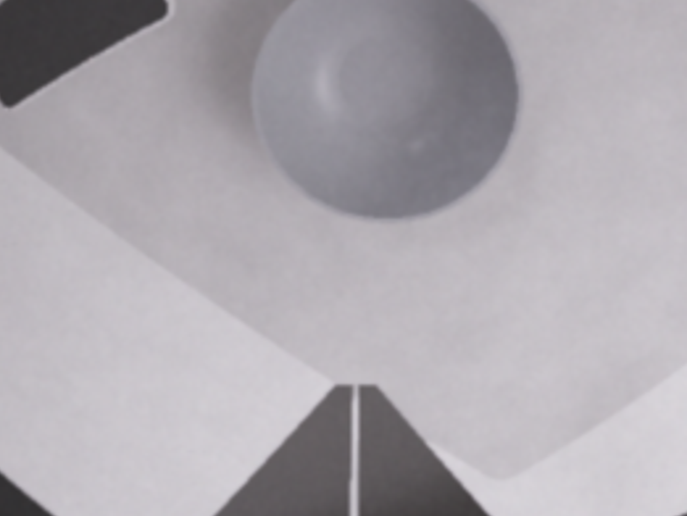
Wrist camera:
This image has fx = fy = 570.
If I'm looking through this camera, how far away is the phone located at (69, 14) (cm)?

Its depth is about 29.2 centimetres.

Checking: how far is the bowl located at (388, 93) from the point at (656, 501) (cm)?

The distance is about 55.5 centimetres.

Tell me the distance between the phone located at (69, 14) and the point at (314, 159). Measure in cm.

Around 17.5 centimetres, point to point.

